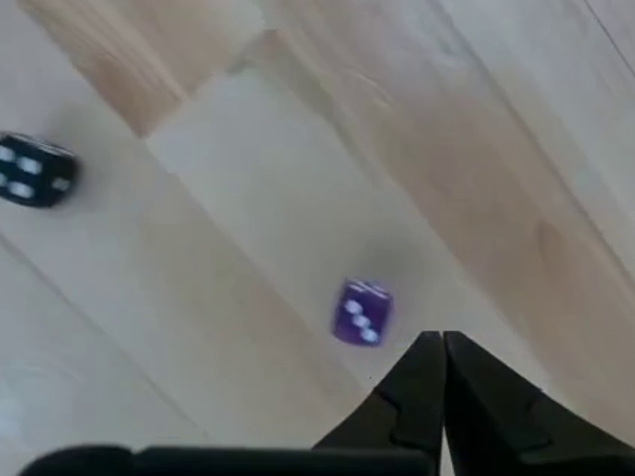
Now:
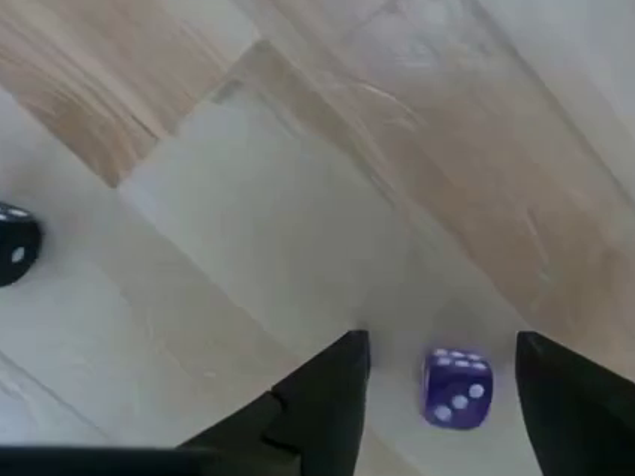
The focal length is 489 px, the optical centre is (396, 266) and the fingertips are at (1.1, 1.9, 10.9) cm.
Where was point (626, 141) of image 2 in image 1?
[561, 133]
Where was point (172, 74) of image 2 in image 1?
[196, 49]
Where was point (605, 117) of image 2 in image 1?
[544, 112]
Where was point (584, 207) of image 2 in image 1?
[524, 188]
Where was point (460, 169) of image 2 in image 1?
[425, 147]
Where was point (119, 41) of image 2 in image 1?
[153, 18]
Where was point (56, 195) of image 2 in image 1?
[94, 140]
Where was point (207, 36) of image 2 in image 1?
[226, 22]
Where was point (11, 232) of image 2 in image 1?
[55, 164]
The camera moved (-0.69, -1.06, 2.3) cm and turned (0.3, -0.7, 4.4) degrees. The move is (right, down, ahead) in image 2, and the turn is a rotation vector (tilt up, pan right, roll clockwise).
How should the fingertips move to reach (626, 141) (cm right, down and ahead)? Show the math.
Match in image 1: (561, 133)
Lens distortion: small
Without the rotation = (561, 133) rotated by (-0.3, 0.7, -4.4) degrees = (557, 123)
Shift in x = 557 - 626 = -69 px
Pixels from centre = 557 - 396 = 161 px
Depth = (focal length × move right - pixels from centre × move ahead) / shift = (489 × (-0.69) - 161 × 2.3) / (-69) = (-337.41 - 370.3) / (-69) = -707.71 / (-69) = 10.3 cm
Right of the camera = (x - centre x) × depth / focal length = (626 - 396) × 10.3 / 489 = 4.8 cm
Down from the camera = (y - centre y) × depth / focal length = (141 - 266) × 10.3 / 489 = -2.6 cm
From the fingertips = (right, down, depth) - fingertips = (4.8, -2.6, 10.3) - (1.1, 1.9, 10.9) = (3.7, -4.5, -0.6) cm
Is that point where the fingertips would close? no
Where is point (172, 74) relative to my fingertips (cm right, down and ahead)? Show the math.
Match in image 1: (196, 49)
Lens distortion: small
Without the rotation = (196, 49) rotated by (-0.3, 0.7, -4.4) degrees = (188, 69)
Shift in x = 188 - 172 = 16 px
Pixels from centre = 188 - 396 = -208 px
Depth = (focal length × move right - pixels from centre × move ahead) / shift = (489 × (-0.69) - (-208) × 2.3) / 16 = (-337.41 - (-478.4)) / 16 = 140.99 / 16 = 8.8 cm
Right of the camera = (x - centre x) × depth / focal length = (172 - 396) × 8.8 / 489 = -4.0 cm
Down from the camera = (y - centre y) × depth / focal length = (74 - 266) × 8.8 / 489 = -3.5 cm
From the fingertips = (right, down, depth) - fingertips = (-4.0, -3.5, 8.8) - (1.1, 1.9, 10.9) = (-5.1, -5.4, -2.1) cm
Is that point where the fingertips would close? no
